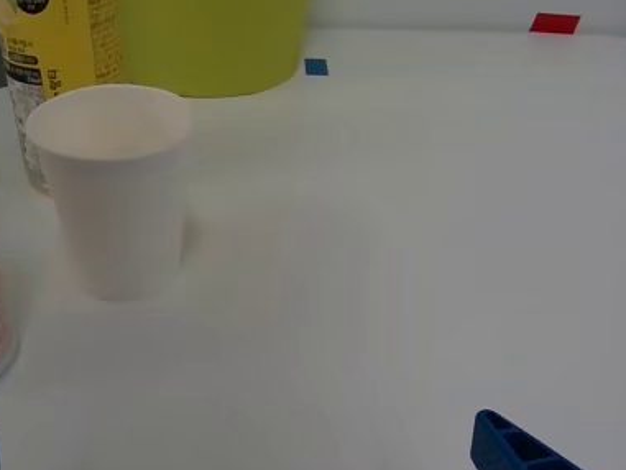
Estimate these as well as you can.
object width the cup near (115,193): 0.058 metres
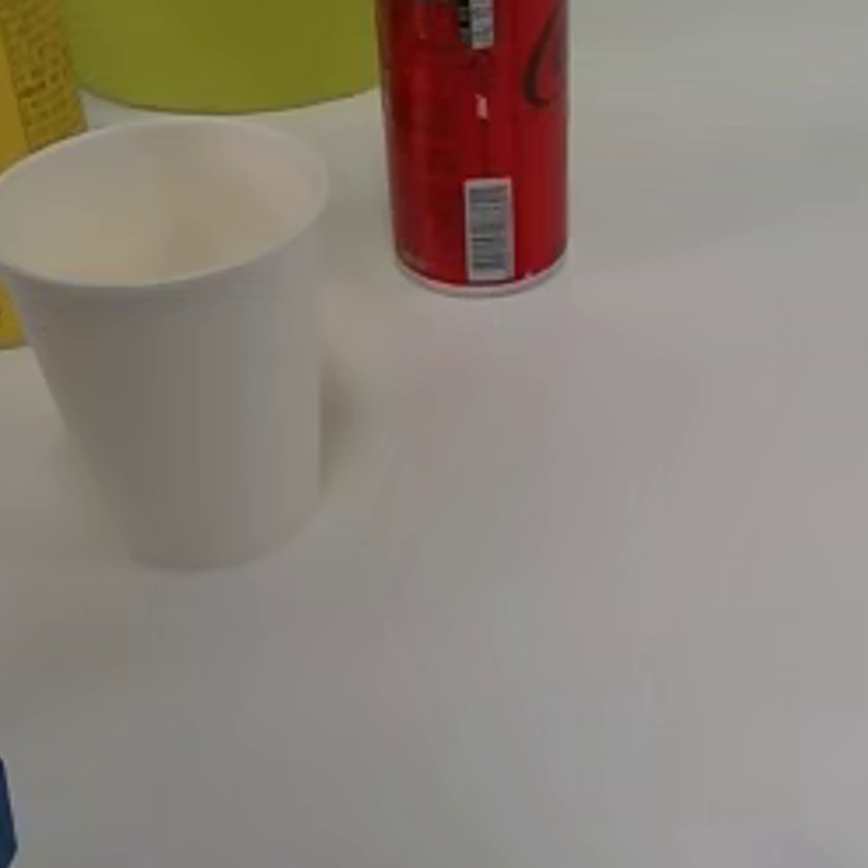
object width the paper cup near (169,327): 0.062 metres
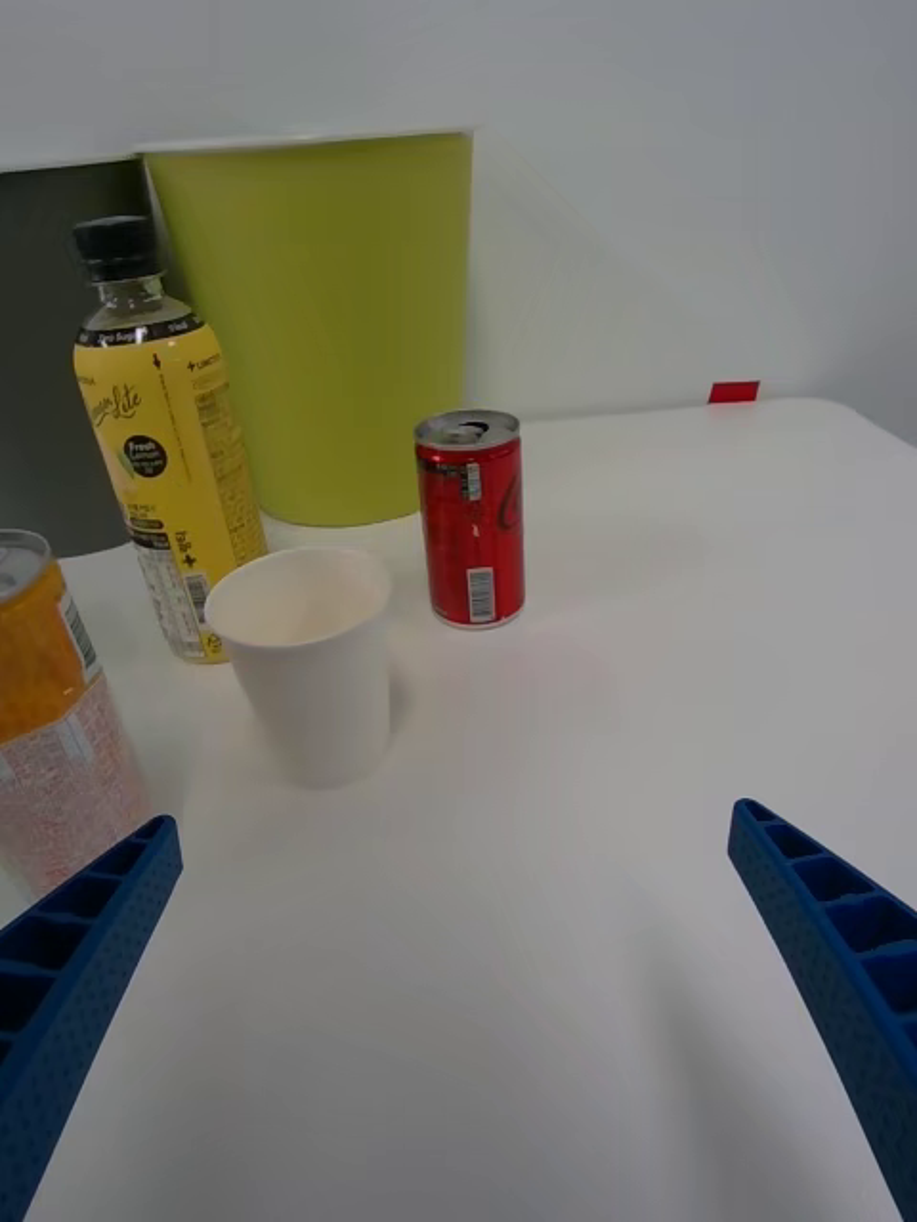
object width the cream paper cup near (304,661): 0.061 metres
